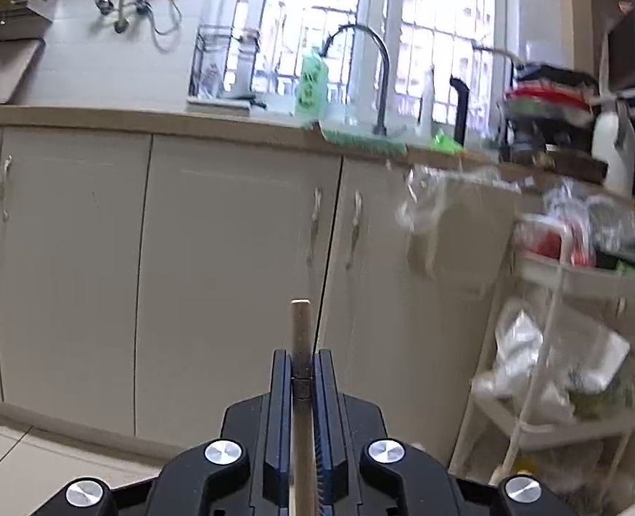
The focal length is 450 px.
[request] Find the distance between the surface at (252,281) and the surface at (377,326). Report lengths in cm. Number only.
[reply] 26.3
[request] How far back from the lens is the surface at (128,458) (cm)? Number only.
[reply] 92.8
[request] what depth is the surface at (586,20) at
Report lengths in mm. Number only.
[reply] 1268
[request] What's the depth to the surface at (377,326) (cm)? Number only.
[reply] 88.1
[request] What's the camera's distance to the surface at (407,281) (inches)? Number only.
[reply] 33.9
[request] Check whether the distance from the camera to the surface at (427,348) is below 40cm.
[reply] No
